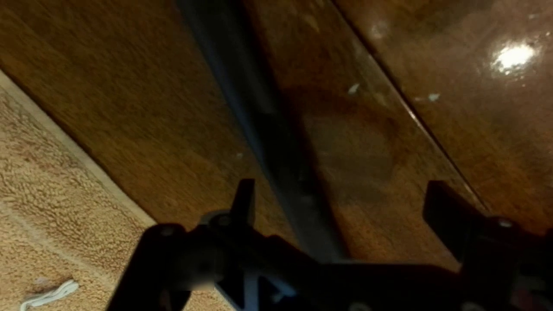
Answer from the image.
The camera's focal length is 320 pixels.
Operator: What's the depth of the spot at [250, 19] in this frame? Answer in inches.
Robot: about 5.7 in
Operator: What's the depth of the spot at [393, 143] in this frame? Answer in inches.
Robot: about 6.7 in
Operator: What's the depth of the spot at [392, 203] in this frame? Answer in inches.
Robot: about 7.5 in
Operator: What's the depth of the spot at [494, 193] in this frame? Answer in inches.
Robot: about 7.2 in
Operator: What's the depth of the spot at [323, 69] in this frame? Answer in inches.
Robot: about 6.1 in
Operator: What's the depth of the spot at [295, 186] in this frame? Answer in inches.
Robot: about 6.8 in
